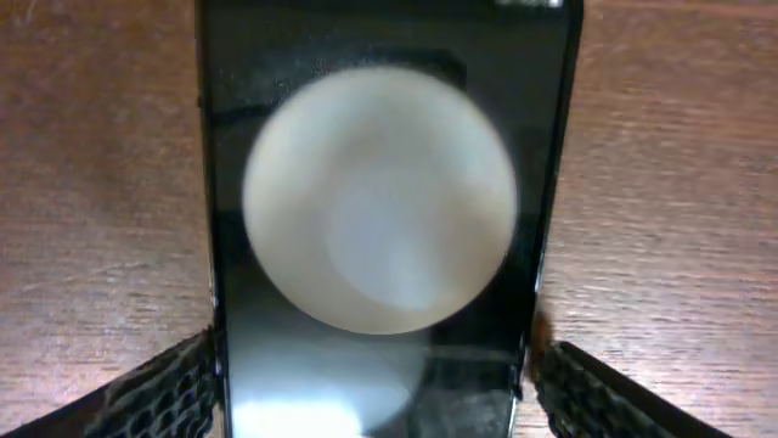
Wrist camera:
> how much do i slide the jaws over and up or down so they're lined up on the phone @ column 320, row 381
Reply in plain English.
The horizontal and vertical correction to target the phone @ column 320, row 381 is 1.6 cm to the left and 0.8 cm down.
